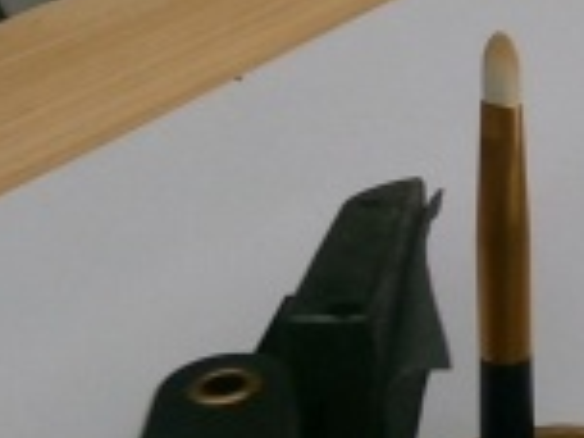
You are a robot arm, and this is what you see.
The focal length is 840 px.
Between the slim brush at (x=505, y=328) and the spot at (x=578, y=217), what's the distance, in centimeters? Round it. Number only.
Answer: 15
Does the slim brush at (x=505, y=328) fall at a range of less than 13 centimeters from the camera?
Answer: yes
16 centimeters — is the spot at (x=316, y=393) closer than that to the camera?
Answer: yes
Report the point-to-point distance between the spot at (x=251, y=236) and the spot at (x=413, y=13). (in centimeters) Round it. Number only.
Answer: 10
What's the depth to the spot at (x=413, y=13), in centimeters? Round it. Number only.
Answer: 29
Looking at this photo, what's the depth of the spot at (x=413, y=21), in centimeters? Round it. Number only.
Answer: 29
